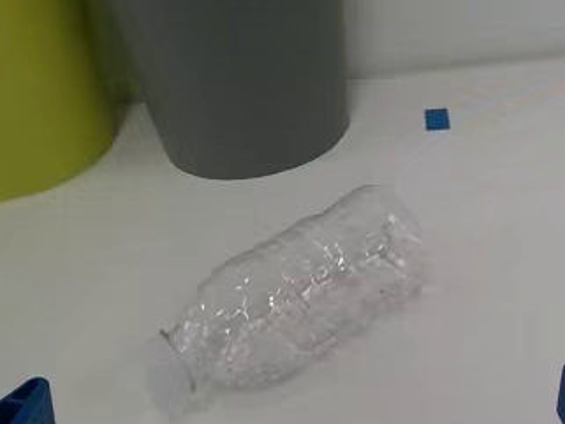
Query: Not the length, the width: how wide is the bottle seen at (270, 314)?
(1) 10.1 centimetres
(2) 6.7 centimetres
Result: 2
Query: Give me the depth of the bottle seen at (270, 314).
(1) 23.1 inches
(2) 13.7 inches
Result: 2
